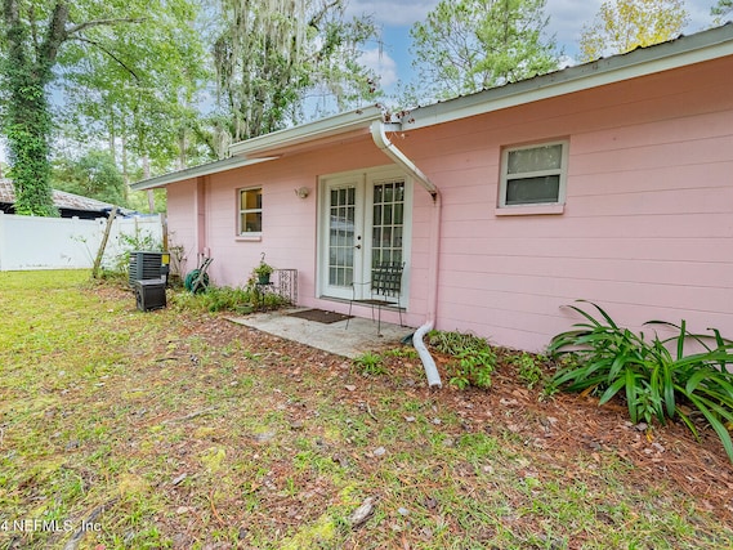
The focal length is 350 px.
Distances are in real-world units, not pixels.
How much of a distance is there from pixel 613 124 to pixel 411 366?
9.12 ft

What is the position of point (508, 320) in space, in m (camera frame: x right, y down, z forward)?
(1.50, 0.48, 3.69)

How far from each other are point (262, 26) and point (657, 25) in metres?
11.9

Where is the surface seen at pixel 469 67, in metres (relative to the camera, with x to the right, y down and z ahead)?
(3.54, -7.11, 11.99)

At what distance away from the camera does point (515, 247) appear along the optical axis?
11.8ft

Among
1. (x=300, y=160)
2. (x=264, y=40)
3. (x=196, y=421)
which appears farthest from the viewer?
(x=264, y=40)

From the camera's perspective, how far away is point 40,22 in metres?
11.3

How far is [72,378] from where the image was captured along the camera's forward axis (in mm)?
2982

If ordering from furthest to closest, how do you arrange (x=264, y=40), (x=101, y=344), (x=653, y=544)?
(x=264, y=40)
(x=101, y=344)
(x=653, y=544)

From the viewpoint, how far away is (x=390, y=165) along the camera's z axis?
4631mm

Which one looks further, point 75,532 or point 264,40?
point 264,40

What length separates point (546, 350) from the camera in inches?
134

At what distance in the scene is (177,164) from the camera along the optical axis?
1901 cm

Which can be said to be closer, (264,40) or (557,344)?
(557,344)

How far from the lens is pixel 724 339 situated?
2644 millimetres

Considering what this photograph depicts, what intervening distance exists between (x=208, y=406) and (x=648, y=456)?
9.21ft

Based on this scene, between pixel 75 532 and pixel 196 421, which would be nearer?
pixel 75 532

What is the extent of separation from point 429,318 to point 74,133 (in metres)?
17.7

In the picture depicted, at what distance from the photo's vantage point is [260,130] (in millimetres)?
11213

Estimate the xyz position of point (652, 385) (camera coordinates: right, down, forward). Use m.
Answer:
(1.94, 0.75, 2.35)

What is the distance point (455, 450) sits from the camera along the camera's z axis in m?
2.04

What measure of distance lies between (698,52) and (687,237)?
1333 mm

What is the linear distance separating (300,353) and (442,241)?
204 cm
